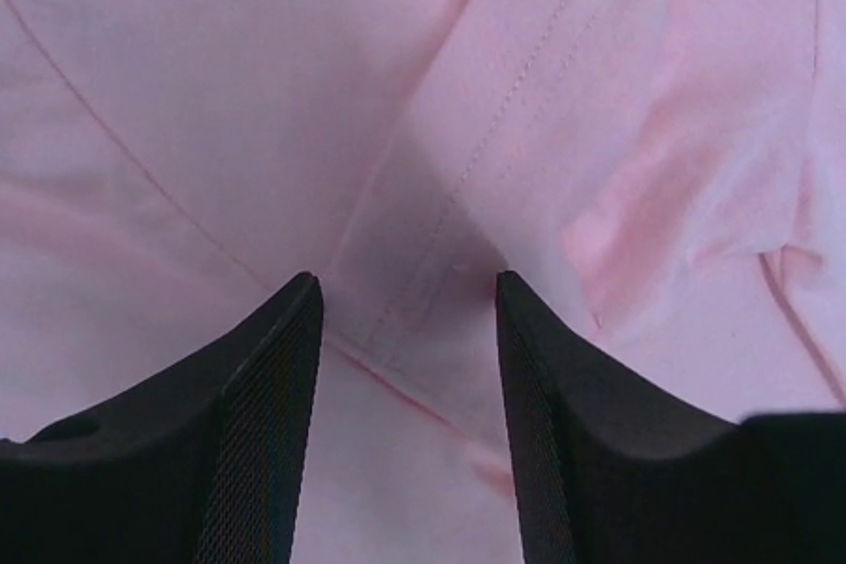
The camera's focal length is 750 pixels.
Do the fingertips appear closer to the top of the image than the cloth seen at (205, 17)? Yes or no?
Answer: no
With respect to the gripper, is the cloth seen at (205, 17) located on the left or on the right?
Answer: left
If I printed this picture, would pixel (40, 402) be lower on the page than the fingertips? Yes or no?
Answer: yes
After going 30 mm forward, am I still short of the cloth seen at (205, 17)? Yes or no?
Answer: yes
